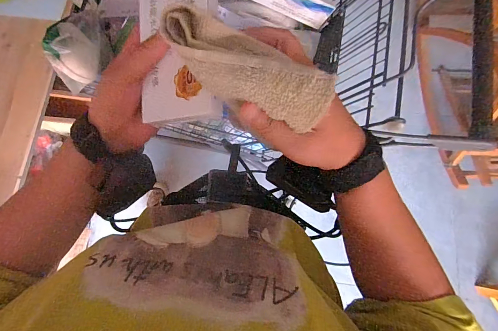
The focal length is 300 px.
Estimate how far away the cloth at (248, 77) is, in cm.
20.5
